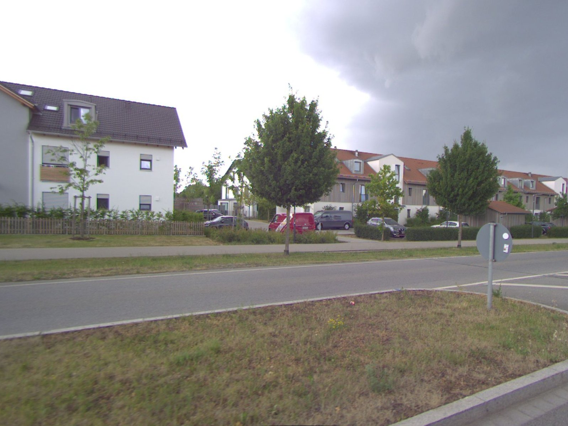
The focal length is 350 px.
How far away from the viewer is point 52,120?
23981 millimetres

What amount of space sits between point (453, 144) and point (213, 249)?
15.5 meters

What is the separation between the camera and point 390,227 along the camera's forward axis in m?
29.6

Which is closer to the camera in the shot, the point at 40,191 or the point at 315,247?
the point at 315,247

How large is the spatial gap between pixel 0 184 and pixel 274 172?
18.9 metres

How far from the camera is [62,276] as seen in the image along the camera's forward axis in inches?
308

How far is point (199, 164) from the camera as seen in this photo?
32803mm

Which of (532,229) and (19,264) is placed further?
(532,229)

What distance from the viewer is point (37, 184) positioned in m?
23.5

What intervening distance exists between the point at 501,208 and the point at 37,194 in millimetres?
39066

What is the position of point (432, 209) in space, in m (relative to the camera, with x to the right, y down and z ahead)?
(21.83, -0.54, 50.16)

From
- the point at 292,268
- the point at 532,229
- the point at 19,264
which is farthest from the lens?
the point at 532,229

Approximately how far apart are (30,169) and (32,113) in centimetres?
376

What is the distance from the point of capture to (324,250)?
1631 cm

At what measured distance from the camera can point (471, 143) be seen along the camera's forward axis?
2057 centimetres

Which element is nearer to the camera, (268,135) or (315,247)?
(268,135)

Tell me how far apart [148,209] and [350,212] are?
787 inches

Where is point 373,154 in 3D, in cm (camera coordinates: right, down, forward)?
(1258, -789, 4816)

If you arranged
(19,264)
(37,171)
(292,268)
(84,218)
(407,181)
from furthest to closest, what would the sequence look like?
1. (407,181)
2. (37,171)
3. (84,218)
4. (19,264)
5. (292,268)

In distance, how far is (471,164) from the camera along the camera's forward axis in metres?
19.7

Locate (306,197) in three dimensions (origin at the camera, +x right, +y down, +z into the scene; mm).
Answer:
(973, -643, 14733)

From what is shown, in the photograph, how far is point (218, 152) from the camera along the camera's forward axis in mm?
32777

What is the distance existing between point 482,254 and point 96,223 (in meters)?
21.6
